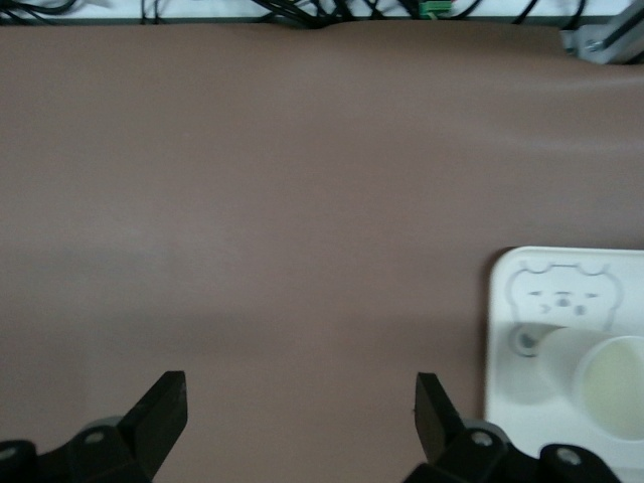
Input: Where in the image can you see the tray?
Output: (501, 332)
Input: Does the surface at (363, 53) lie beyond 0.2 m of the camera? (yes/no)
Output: Yes
